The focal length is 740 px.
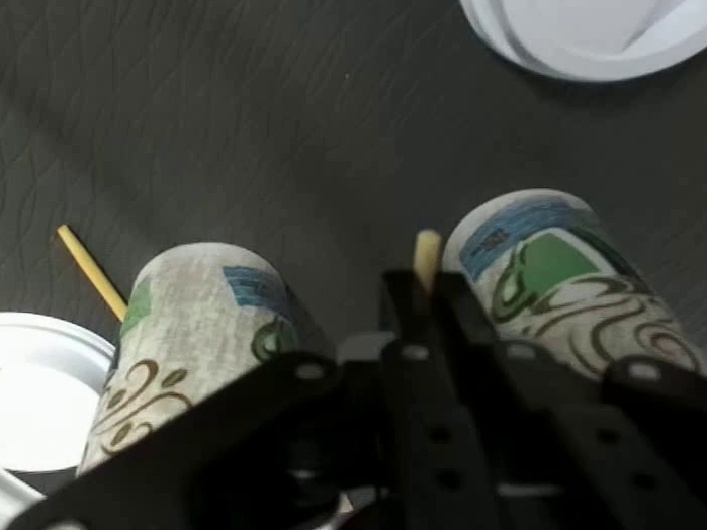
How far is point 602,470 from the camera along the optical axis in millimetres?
95

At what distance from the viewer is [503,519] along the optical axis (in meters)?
0.09

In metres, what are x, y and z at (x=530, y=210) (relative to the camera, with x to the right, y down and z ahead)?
(0.062, -0.019, 0.268)

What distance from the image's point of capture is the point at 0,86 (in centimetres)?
22.5

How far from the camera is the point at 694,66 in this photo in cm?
24.8

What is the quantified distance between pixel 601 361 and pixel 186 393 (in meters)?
0.12

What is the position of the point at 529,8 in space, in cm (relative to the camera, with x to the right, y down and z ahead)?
(4.8, -7.1, 20.8)

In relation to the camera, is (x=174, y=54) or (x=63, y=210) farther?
(x=63, y=210)

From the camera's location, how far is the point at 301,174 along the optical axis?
26.0 centimetres

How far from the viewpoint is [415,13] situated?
0.739ft

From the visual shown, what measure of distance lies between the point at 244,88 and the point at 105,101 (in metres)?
0.04

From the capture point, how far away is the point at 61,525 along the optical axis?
8.5 cm

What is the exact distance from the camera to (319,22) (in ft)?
0.73

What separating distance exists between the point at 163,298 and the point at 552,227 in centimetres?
13.6

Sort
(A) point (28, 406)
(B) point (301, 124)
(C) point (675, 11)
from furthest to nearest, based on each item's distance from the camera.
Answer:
(A) point (28, 406)
(B) point (301, 124)
(C) point (675, 11)

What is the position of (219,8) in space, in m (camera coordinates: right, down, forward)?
(-0.040, -0.077, 0.217)

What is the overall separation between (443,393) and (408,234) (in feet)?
0.56

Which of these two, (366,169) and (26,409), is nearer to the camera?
(366,169)

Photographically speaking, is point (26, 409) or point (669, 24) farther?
point (26, 409)

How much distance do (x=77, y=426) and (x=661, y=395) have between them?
0.28m

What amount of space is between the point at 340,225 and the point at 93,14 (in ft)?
0.37

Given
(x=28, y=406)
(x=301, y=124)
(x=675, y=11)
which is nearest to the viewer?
(x=675, y=11)

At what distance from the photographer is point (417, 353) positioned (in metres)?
0.13
